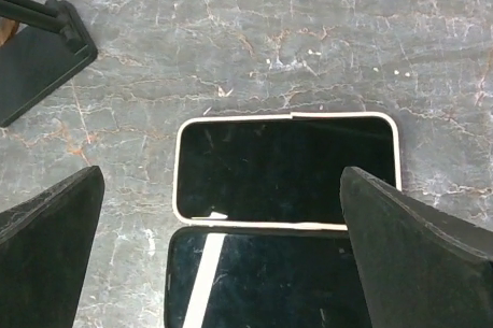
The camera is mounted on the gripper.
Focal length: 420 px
Determine which of the dark phone at (248,171) and the black folding stand at (52,48) is farther from the gripper's fingertips and name it. -> the black folding stand
Moving the dark phone at (248,171) toward the black phone at (275,293): up or down, as seen in the picture? -> down
Going by the photo, to move the black phone at (275,293) to where the black folding stand at (52,48) is, would you go right or left? -> left
